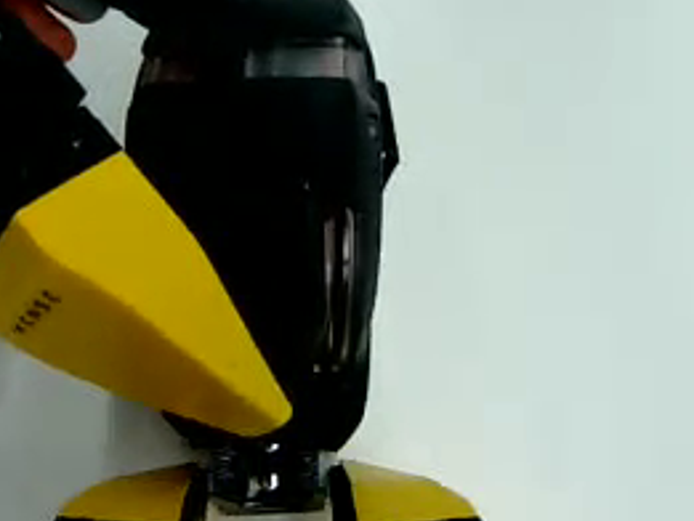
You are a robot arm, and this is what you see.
Question: If you stretched a string from the tape measure at (269, 219) straight to the surface at (432, 184), how long would it be (cm)?
Answer: ~11 centimetres

Question: which of the surface at (511, 405) and the tape measure at (269, 219) does the camera see from farther away
Answer: the surface at (511, 405)

Question: How far do you reckon the surface at (344, 283) is from the surface at (628, 243) (cm)?
Answer: ~12 centimetres

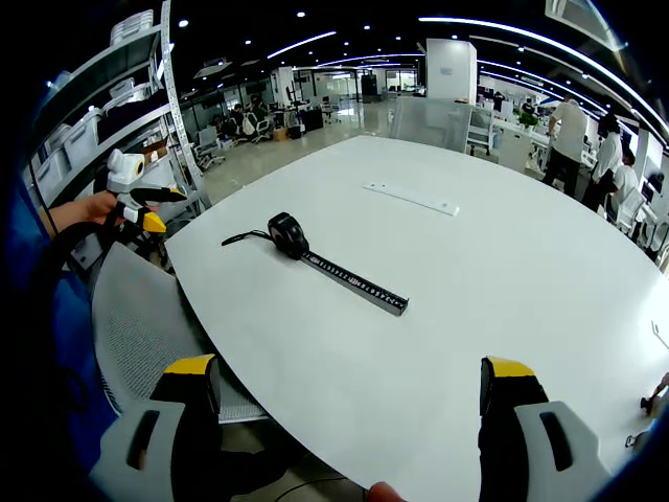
Question: If you stretched a string from the tape measure at (284, 233) straight to the surface at (364, 226), how long would it be (cm)?
Answer: ~19 centimetres

Question: which of the surface at (178, 223) and the tape measure at (284, 233) does the camera see from farther away
Answer: the surface at (178, 223)

Question: How far do you reckon the surface at (178, 223) is from the surface at (372, 83) (cm)?
Answer: ~683 centimetres

